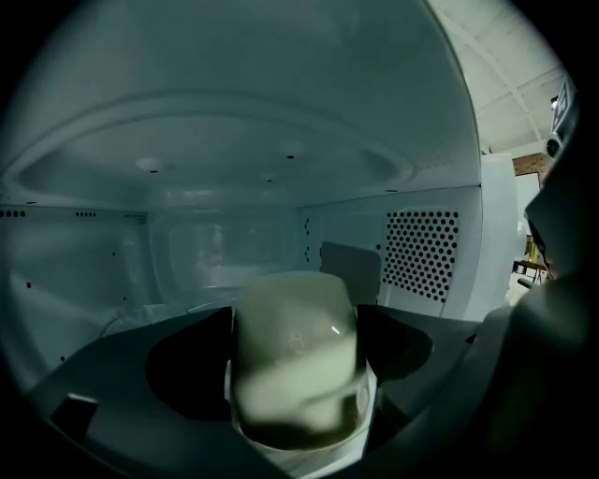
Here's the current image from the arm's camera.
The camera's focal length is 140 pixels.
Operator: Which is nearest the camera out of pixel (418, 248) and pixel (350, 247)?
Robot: pixel (418, 248)
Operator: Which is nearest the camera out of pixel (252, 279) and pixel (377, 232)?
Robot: pixel (377, 232)
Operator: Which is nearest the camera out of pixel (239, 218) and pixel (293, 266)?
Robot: pixel (239, 218)
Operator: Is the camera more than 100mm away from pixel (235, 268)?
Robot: yes
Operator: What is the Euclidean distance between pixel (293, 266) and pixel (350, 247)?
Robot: 149mm
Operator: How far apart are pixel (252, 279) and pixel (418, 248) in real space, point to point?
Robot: 254mm
